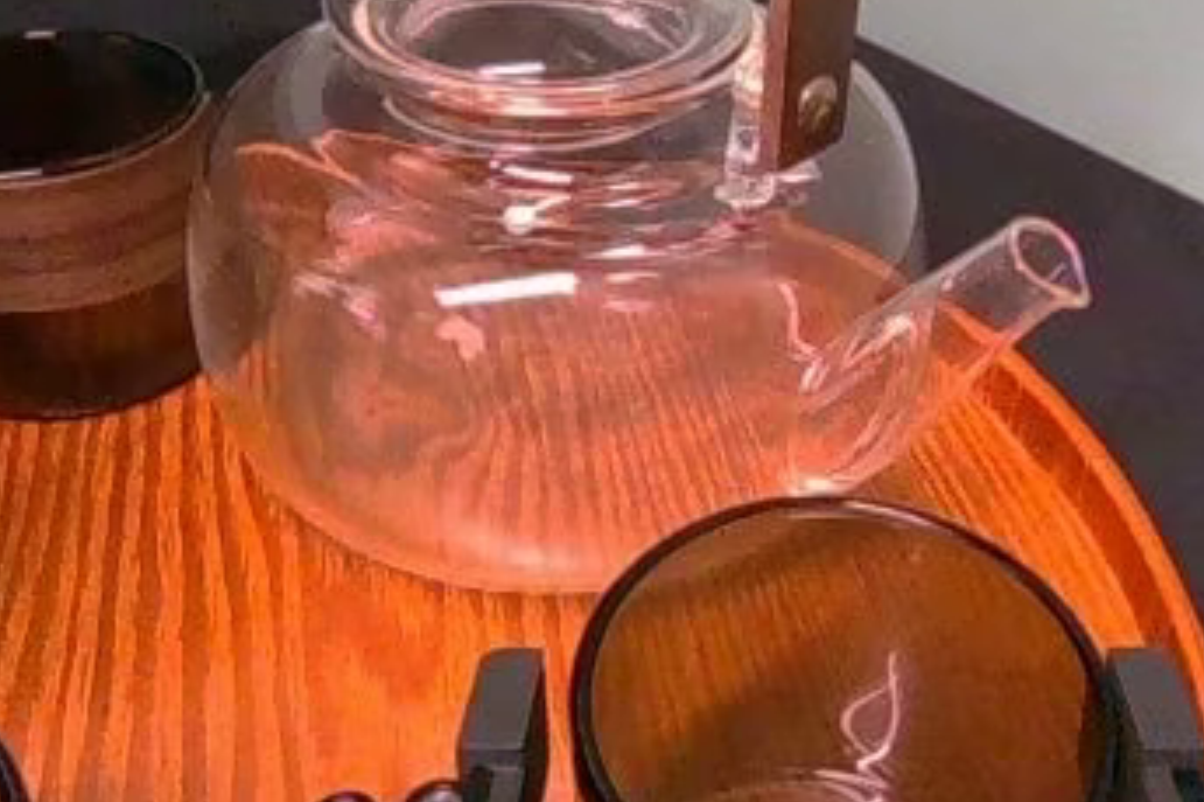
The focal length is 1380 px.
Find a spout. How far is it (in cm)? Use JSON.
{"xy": [883, 379], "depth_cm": 22.8}
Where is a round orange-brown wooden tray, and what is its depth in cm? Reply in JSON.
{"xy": [190, 667], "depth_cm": 23.5}
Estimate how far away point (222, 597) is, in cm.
25.0
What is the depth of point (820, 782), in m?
0.207
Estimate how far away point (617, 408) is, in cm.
22.6
